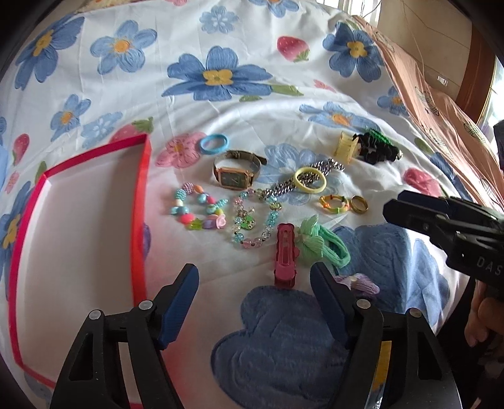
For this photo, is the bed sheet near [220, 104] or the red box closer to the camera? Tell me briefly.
The red box.
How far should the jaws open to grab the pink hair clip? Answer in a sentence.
It measures about 0.7 inches.
